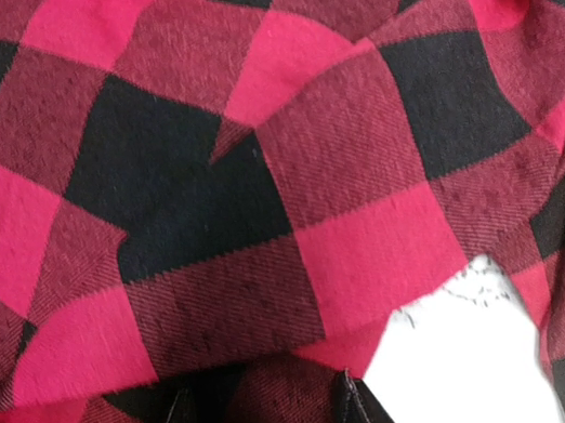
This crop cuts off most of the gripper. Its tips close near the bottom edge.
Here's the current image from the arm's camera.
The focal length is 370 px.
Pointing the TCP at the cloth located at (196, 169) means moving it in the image up.
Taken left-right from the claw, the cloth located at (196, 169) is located 1.7cm to the left.
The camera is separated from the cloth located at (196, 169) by 9.6cm.
